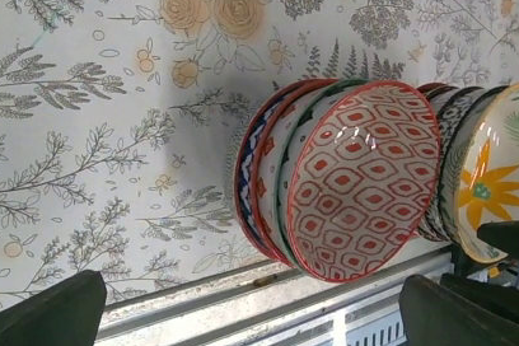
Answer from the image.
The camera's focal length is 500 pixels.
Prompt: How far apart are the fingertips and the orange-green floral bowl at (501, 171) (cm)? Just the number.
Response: 30

